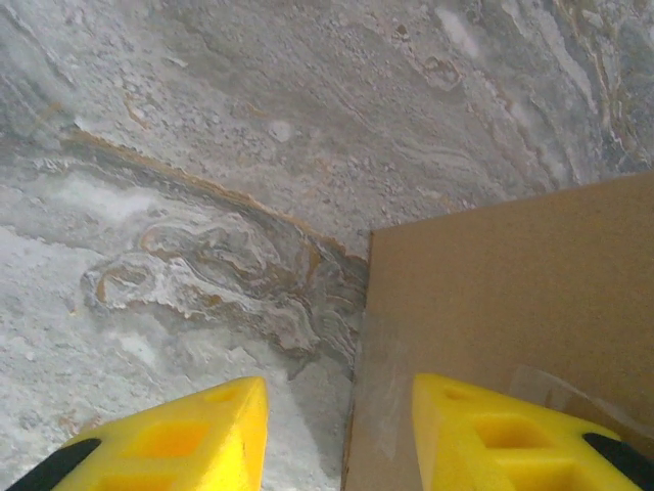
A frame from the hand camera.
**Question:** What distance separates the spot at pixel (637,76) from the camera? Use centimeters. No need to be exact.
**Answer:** Estimated at 25 centimeters.

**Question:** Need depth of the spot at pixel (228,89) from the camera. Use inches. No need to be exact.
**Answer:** About 7 inches from the camera.

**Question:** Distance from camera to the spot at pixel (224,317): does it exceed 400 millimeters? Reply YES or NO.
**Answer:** NO

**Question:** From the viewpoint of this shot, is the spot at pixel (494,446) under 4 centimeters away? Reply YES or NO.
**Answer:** NO

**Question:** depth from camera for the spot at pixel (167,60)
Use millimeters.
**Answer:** Maybe 176 millimeters.

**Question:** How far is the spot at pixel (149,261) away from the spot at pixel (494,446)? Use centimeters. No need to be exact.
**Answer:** 15 centimeters or so.

